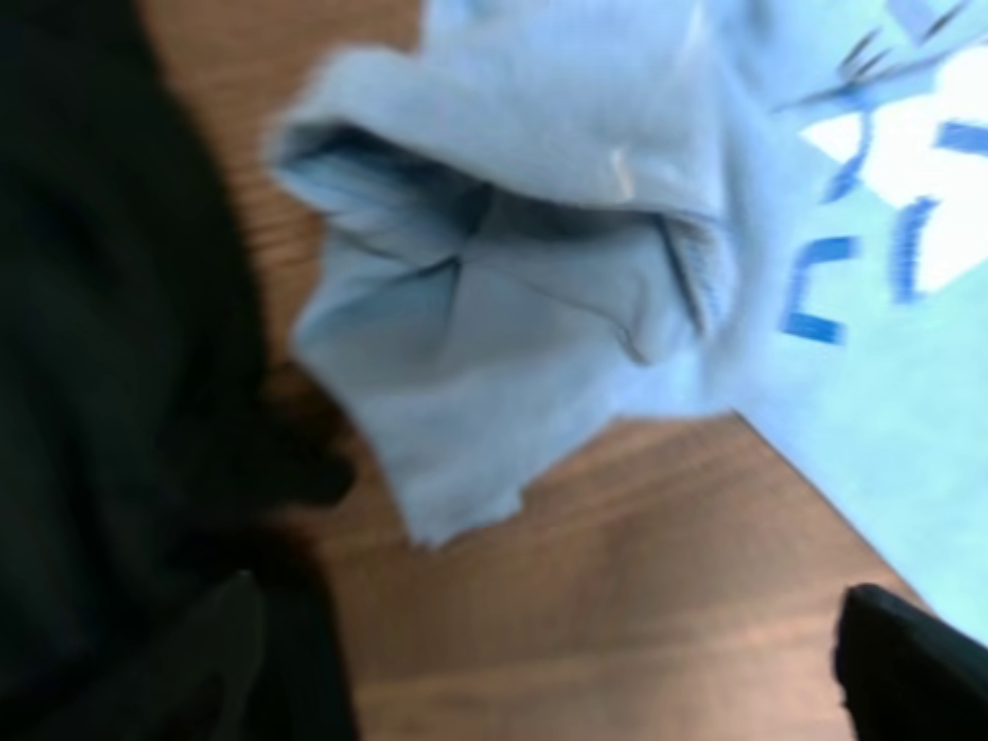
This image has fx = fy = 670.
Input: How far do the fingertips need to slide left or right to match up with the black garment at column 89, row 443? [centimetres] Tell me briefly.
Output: I'd say 10.9 cm to the left.
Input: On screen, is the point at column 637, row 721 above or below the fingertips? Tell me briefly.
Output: In the picture, the point at column 637, row 721 is below the fingertips.
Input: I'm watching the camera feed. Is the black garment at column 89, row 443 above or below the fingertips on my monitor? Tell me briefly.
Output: In the image, the black garment at column 89, row 443 is above the fingertips.
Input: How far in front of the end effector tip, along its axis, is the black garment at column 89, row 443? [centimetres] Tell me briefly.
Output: Roughly 6.2 cm ahead of the tips.
